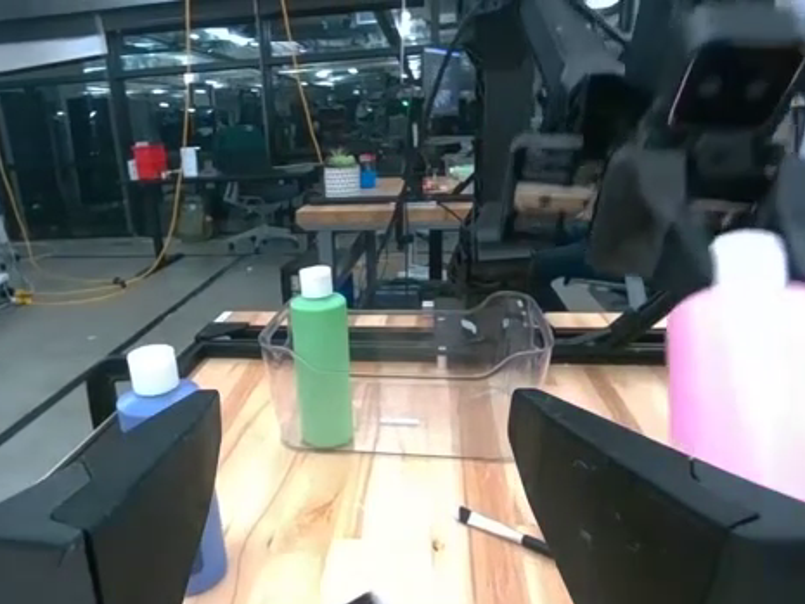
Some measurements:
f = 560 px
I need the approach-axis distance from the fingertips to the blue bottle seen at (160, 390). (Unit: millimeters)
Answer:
About 195 millimeters.
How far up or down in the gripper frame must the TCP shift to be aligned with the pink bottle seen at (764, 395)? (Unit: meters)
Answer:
For the arm to point straight at the pink bottle seen at (764, 395), its up/down shift in the tool frame is 0.027 meters down.
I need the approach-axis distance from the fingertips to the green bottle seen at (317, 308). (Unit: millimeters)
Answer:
About 344 millimeters.
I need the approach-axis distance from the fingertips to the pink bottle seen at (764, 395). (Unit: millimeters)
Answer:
About 59 millimeters.
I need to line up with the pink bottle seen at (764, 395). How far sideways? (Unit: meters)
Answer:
Roughly 0.128 meters right for the pink bottle seen at (764, 395).
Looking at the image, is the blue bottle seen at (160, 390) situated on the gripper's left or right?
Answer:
Confirmed: left.
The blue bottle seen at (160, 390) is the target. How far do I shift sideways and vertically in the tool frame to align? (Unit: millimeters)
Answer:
In gripper coordinates, pointing the fingers straight at the blue bottle seen at (160, 390) calls for a shift of 106 millimeters left and 96 millimeters down.
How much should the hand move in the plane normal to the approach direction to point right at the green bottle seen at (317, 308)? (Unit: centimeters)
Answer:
The in-plane displacement from the gripper axis to the green bottle seen at (317, 308) amounts to 1.7 centimeters left and 9.7 centimeters down.
